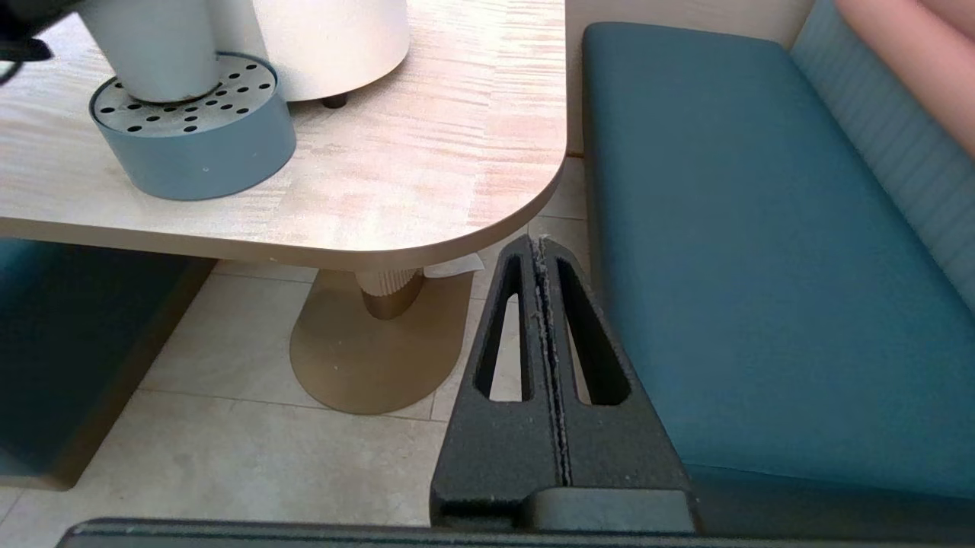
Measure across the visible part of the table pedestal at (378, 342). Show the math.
Actual size ~ 38.2 cm
Opposite edges: (291, 342), (461, 342)
Size in pixels = 461 - 291 = 170 px
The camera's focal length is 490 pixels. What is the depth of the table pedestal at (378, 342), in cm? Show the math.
Depth = focal length * actual size / size in pixels = 490 * 38.2 / 170 = 110.1 cm
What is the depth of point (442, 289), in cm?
118.5
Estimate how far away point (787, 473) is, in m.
0.517
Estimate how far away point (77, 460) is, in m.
0.879
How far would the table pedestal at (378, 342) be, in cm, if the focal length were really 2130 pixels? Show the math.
Depth = focal length * actual size / size in pixels = 2130 * 38.2 / 170 = 478.6 cm
